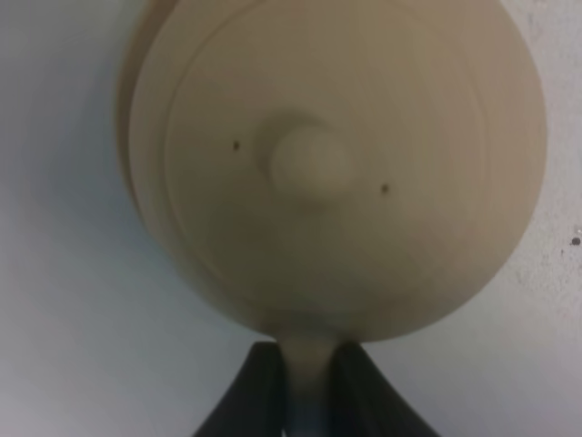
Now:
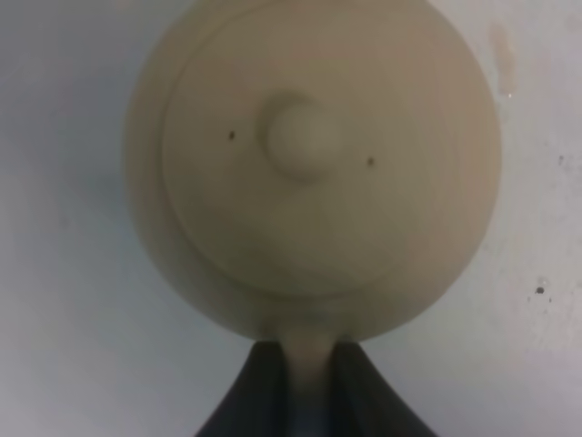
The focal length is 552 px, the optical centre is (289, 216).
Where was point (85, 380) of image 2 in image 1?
[32, 362]
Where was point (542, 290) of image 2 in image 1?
[578, 241]
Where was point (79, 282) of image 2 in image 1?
[14, 248]
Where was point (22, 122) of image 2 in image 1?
out of view
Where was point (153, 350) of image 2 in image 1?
[110, 326]
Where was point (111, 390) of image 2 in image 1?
[63, 372]
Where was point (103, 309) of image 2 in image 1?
[46, 279]
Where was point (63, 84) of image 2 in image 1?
out of view
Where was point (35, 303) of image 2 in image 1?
out of view
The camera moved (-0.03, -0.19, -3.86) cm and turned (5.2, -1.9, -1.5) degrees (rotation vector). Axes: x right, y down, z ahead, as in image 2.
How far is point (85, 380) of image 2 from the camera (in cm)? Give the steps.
Match in image 1: (32, 362)
Lens distortion: small
Corrected for the turn = (32, 362) rotated by (-5.2, 1.9, 1.5) degrees = (43, 408)
Disparity in x = 43 − 85 = -42 px
Pixels from centre = 43 − 289 = -246 px
Depth = (focal length × move right − pixels from centre × move ahead) ÷ disparity = (552 × (-0.03) − (-246) × (-3.86)) ÷ (-42) = (-16.56 − 949.56) ÷ (-42) = -966.12 ÷ (-42) = 23.0 cm
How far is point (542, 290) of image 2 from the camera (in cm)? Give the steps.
Match in image 1: (578, 241)
Lens distortion: small
Corrected for the turn = (578, 241) rotated by (-5.2, 1.9, 1.5) degrees = (603, 301)
Disparity in x = 603 − 542 = 61 px
Pixels from centre = 603 − 289 = 314 px
Depth = (focal length × move right − pixels from centre × move ahead) ÷ disparity = (552 × (-0.03) − 314 × (-3.86)) ÷ 61 = (-16.56 − (-1212.04)) ÷ 61 = 1195.48 ÷ 61 = 19.6 cm
